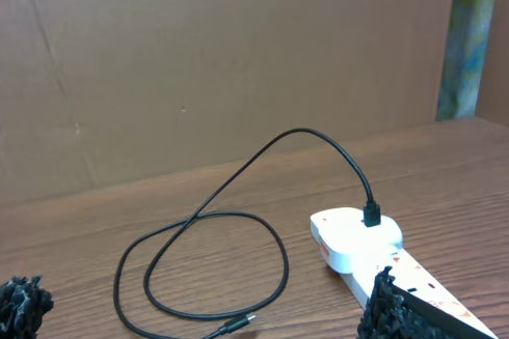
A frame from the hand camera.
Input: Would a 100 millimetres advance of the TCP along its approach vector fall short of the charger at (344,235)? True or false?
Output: True.
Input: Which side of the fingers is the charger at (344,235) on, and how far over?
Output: Approximately 128 millimetres right.
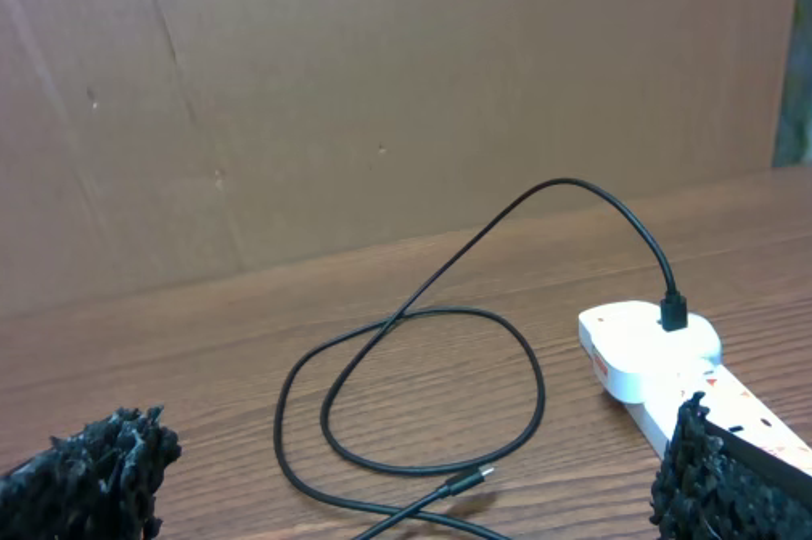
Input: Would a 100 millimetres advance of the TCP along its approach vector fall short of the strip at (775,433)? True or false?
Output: True.
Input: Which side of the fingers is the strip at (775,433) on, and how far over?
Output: Approximately 185 millimetres right.
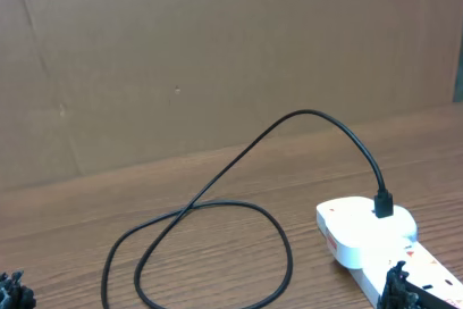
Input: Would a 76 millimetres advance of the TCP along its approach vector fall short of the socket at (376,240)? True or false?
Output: True.
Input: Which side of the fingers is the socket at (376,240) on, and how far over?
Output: Approximately 138 millimetres right.
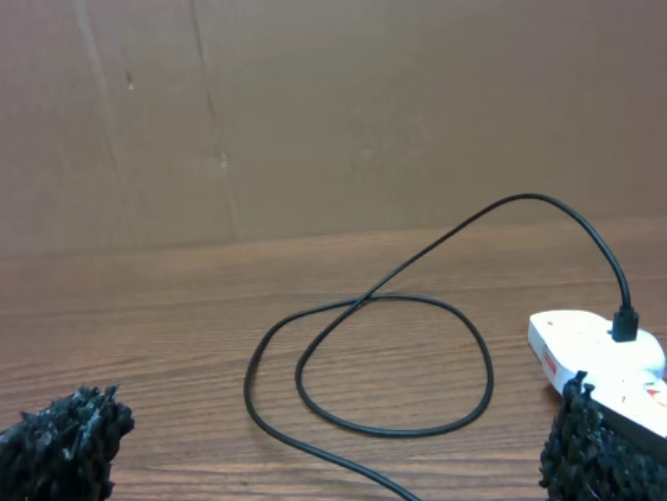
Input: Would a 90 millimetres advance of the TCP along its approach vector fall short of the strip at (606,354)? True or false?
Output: True.
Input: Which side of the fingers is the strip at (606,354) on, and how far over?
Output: Approximately 172 millimetres right.
